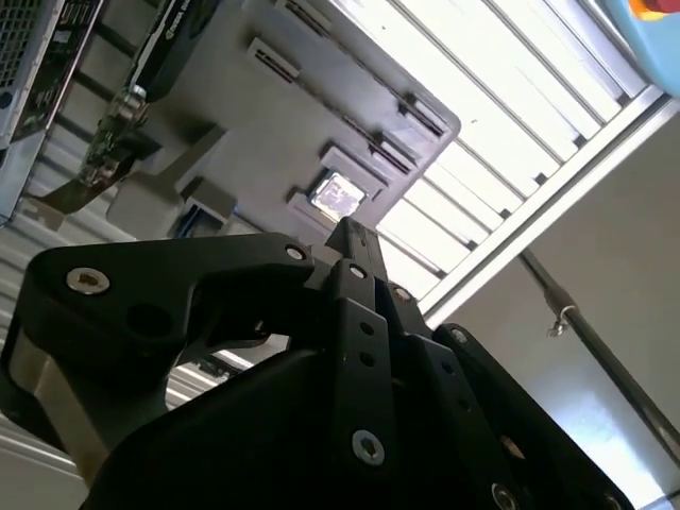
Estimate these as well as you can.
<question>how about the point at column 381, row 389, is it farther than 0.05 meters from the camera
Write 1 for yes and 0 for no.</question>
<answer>1</answer>
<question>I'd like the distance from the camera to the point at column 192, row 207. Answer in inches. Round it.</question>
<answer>13 inches</answer>
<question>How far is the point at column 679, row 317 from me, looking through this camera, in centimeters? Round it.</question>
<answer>143 centimeters</answer>
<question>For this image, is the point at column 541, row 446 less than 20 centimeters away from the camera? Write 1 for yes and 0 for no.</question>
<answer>1</answer>
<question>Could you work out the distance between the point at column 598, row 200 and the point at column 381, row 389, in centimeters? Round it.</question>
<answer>138 centimeters</answer>
